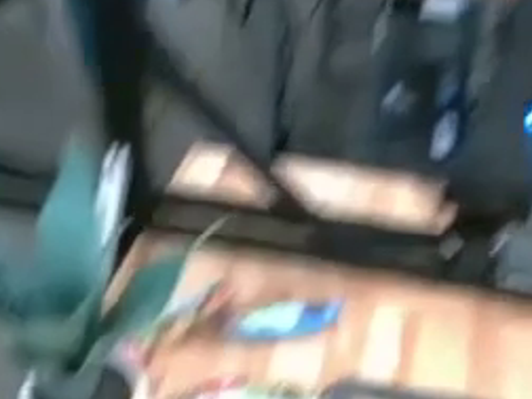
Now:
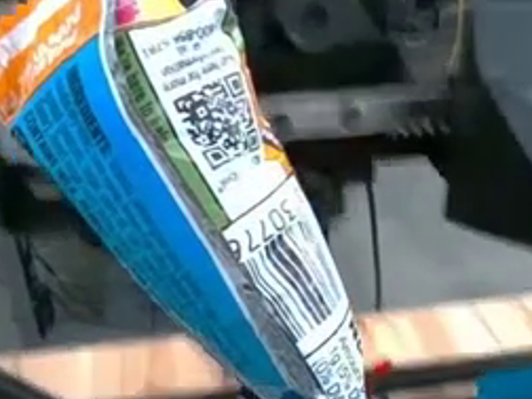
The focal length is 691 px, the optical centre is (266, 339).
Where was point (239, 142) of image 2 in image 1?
moved
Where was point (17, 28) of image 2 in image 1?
moved
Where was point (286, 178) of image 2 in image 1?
moved
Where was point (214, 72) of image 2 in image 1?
moved
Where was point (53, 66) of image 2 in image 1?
out of view
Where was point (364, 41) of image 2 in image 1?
out of view
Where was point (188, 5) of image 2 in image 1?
out of view
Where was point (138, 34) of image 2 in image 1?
out of view
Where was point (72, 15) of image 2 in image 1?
out of view
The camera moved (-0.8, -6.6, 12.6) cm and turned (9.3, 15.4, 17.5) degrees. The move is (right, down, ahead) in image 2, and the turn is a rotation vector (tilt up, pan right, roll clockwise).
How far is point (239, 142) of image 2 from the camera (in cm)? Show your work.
Match in image 1: it moved, so can't triangulate
Depth ≈ 8.9 cm
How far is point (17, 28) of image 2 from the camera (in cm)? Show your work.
Match in image 1: it moved, so can't triangulate
Depth ≈ 8.6 cm
